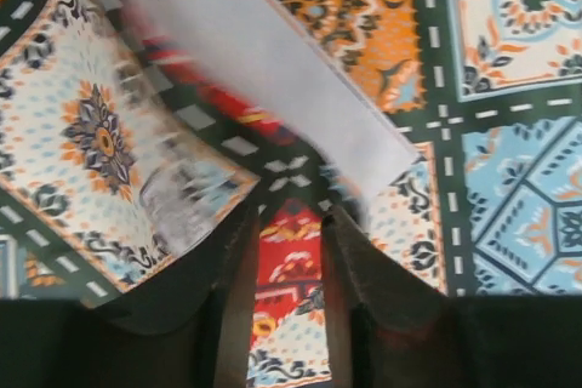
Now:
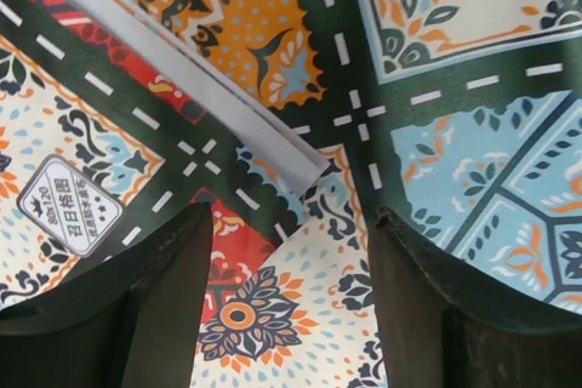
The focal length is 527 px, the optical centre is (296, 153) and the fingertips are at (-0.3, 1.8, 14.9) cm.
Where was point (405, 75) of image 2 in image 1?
[475, 98]
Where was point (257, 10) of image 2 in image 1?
[389, 44]
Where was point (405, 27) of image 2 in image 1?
[479, 66]
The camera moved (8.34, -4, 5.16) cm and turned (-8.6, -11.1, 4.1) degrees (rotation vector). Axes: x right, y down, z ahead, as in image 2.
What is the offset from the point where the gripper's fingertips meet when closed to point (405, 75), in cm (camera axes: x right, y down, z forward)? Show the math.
In image 1: (475, 98)
Lens distortion: small
Without the rotation = (475, 98) rotated by (8.6, 11.1, -4.1) degrees = (598, -12)
Parallax in x = 598 - 405 = 193 px
Pixels from centre = 598 - 296 = 302 px
Depth = (focal length * move right - pixels from centre * move ahead) / parallax = (527 * 8.34 - 302 * 5.16) / 193 = (4395.18 - 1558.32) / 193 = 2836.86 / 193 = 14.7 cm
Right of the camera = (x - centre x) * depth / focal length = (405 - 296) * 14.7 / 527 = 3.0 cm
Down from the camera = (y - centre y) * depth / focal length = (75 - 153) * 14.7 / 527 = -2.2 cm
Offset = (right, down, depth) - fingertips = (3.0, -2.2, 14.7) - (-0.3, 1.8, 14.9) = (3.3, -4.0, -0.2) cm
If I closed now, would that point be between the fingertips? no
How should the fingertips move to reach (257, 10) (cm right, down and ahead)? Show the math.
In image 1: (389, 44)
Lens distortion: small
Without the rotation = (389, 44) rotated by (8.6, 11.1, -4.1) degrees = (495, -62)
Parallax in x = 495 - 257 = 238 px
Pixels from centre = 495 - 296 = 199 px
Depth = (focal length * move right - pixels from centre * move ahead) / parallax = (527 * 8.34 - 199 * 5.16) / 238 = (4395.18 - 1026.84) / 238 = 3368.34 / 238 = 14.2 cm
Right of the camera = (x - centre x) * depth / focal length = (257 - 296) * 14.2 / 527 = -1.1 cm
Down from the camera = (y - centre y) * depth / focal length = (10 - 153) * 14.2 / 527 = -3.9 cm
Offset = (right, down, depth) - fingertips = (-1.1, -3.9, 14.2) - (-0.3, 1.8, 14.9) = (-0.8, -5.7, -0.7) cm
If I closed now, would that point be between the fingertips? no
